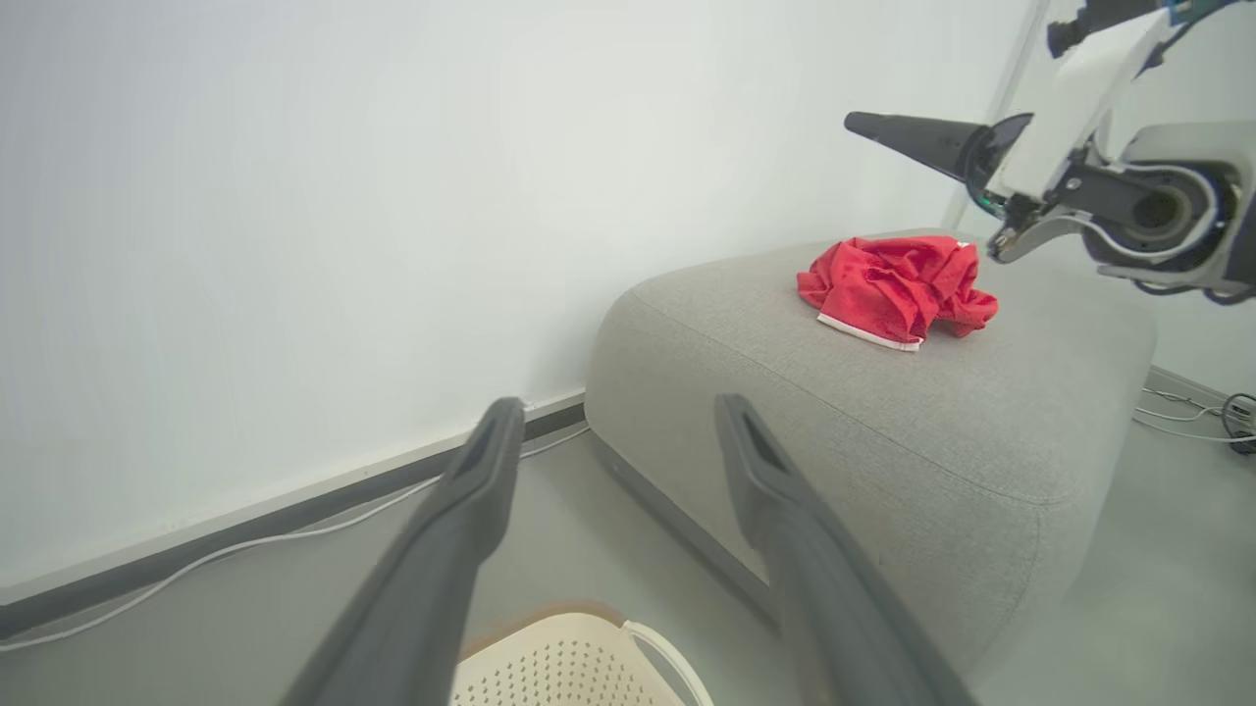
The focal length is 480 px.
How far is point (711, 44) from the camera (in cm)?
69.4
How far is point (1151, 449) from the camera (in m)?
1.050
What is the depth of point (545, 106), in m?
0.591
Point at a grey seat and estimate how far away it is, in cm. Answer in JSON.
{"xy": [883, 421], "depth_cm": 42.7}
